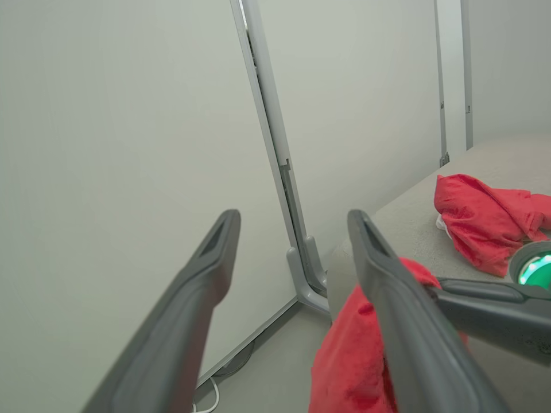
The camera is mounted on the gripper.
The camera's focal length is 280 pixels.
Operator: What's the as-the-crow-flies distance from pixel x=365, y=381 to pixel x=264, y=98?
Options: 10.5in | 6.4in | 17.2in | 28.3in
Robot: 28.3in
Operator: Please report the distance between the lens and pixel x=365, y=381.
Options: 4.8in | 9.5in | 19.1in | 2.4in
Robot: 4.8in
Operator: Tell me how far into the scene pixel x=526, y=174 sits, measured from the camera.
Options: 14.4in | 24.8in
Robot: 24.8in
